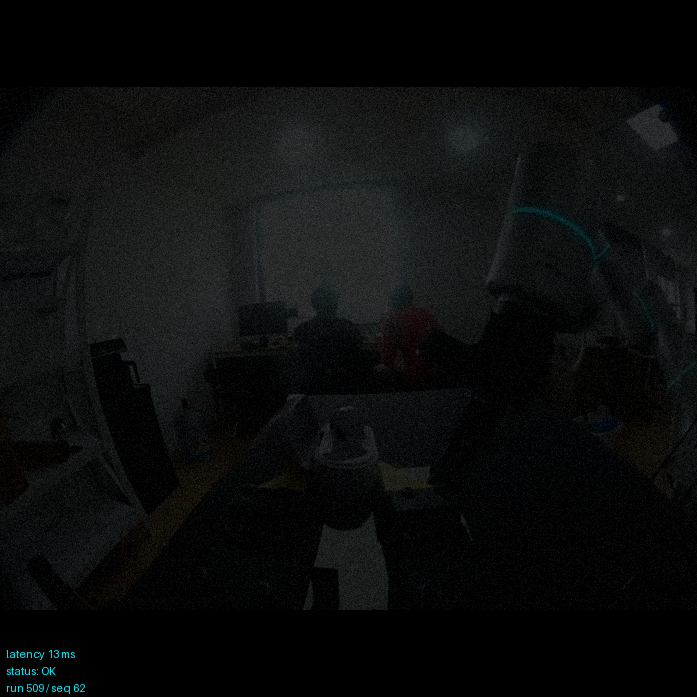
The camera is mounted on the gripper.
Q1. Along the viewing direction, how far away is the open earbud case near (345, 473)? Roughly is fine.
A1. The open earbud case near (345, 473) sits about 3 inches away.

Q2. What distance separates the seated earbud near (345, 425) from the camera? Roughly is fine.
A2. Depth: 4 inches.

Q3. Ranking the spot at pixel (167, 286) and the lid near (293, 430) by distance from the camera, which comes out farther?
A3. The spot at pixel (167, 286), it's more distant.

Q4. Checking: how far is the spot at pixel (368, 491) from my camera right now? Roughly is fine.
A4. I'd say 4 inches.

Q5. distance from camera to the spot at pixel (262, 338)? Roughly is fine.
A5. About 90 inches.

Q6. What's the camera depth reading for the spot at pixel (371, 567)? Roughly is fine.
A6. Close to 7 inches.

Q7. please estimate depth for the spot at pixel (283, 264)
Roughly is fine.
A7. About 111 inches from the camera.

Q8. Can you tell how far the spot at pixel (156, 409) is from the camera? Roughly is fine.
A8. 62 inches.

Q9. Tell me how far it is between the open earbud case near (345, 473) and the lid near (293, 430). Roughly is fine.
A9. I get 1 inch.

